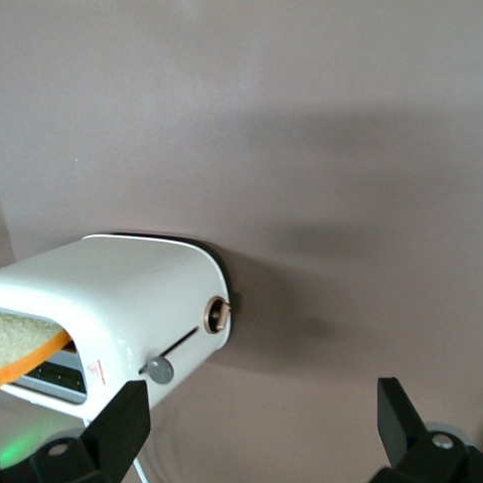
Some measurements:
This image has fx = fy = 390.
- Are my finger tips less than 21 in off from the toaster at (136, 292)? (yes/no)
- yes
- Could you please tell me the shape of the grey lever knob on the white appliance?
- Round
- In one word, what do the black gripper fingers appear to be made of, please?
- Plastic
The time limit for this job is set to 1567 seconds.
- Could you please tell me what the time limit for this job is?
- 1567 seconds
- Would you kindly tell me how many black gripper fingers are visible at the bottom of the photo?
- There are two black gripper fingers visible.
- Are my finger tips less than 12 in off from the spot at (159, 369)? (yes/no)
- yes
